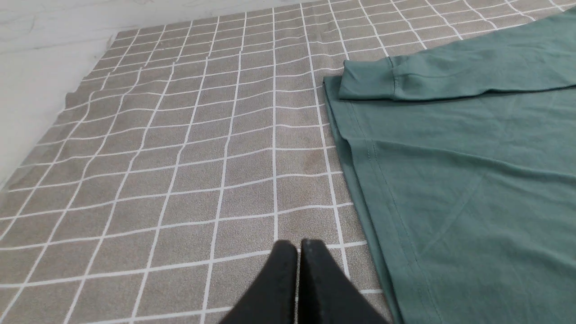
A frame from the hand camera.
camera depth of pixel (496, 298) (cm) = 23.8
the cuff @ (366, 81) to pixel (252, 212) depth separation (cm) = 12.7
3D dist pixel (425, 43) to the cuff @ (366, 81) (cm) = 12.7
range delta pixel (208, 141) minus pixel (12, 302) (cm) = 12.4
